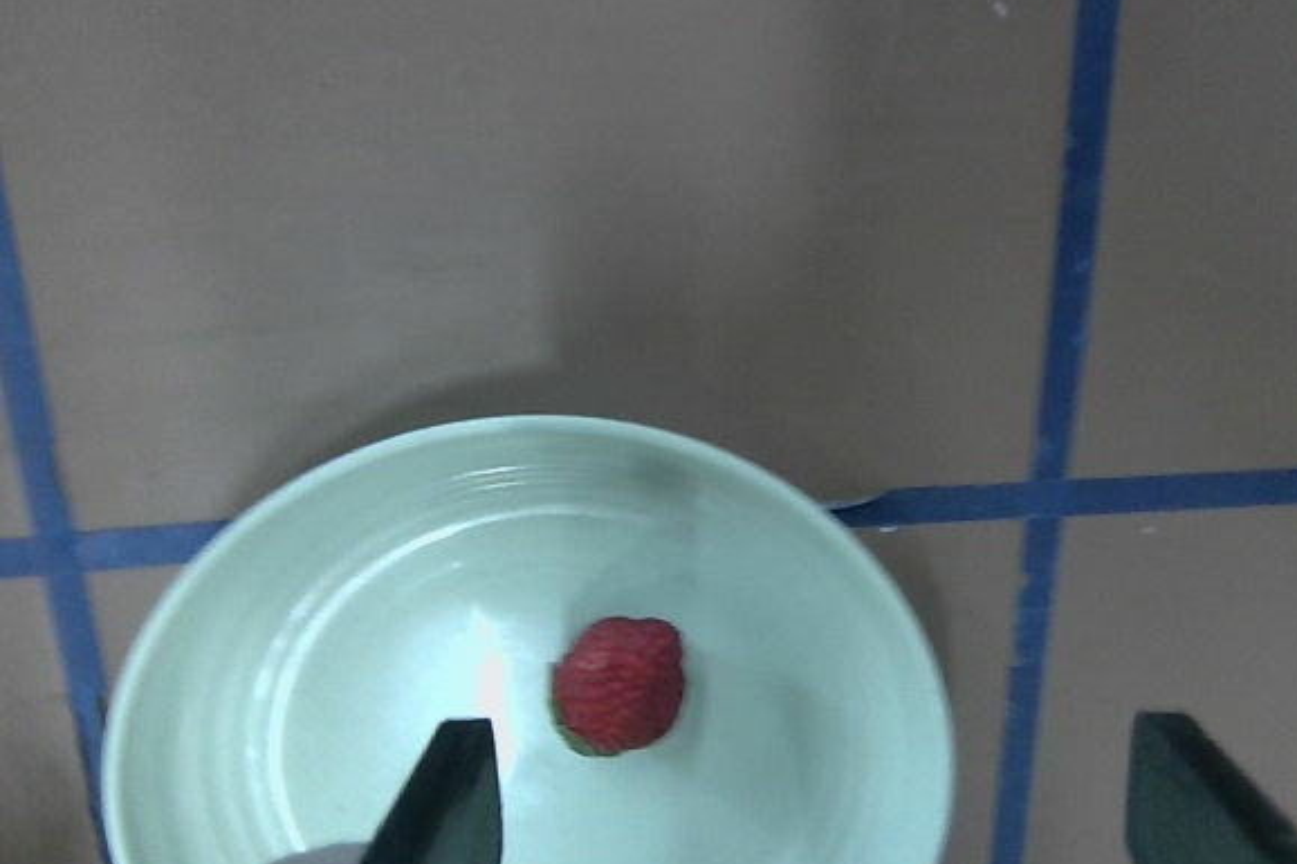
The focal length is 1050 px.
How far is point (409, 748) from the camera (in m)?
0.265
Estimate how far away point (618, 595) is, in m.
0.257
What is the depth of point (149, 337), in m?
0.234
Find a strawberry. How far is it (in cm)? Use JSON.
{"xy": [615, 692], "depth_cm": 23.7}
